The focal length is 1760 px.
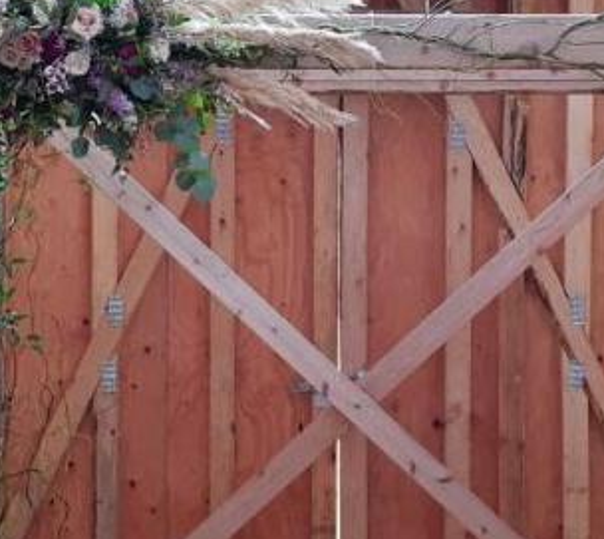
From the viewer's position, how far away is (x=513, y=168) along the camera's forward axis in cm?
610

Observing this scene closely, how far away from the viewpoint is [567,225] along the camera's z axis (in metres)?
5.18

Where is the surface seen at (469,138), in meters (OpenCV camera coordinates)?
(0.58, -0.45, 6.06)

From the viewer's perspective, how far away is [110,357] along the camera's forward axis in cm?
608

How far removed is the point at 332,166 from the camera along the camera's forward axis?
6.11 metres

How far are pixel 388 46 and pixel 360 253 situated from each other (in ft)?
5.38

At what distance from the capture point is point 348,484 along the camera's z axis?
6013mm

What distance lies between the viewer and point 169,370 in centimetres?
614

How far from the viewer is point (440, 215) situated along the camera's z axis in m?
6.13

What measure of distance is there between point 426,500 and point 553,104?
145 cm

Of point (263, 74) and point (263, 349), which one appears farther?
point (263, 349)

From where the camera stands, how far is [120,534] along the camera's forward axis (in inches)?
240

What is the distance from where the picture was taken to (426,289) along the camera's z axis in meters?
6.10

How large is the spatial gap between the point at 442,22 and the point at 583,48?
0.38 metres

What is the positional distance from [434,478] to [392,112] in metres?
1.42

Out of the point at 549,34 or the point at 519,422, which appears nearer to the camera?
the point at 549,34

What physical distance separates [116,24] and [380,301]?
84.8 inches

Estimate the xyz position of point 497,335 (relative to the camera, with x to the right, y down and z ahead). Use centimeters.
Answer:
(68, 23, 611)

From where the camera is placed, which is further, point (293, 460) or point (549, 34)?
point (293, 460)

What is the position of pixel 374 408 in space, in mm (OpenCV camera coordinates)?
(221, 424, 5354)

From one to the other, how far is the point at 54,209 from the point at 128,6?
2.05m
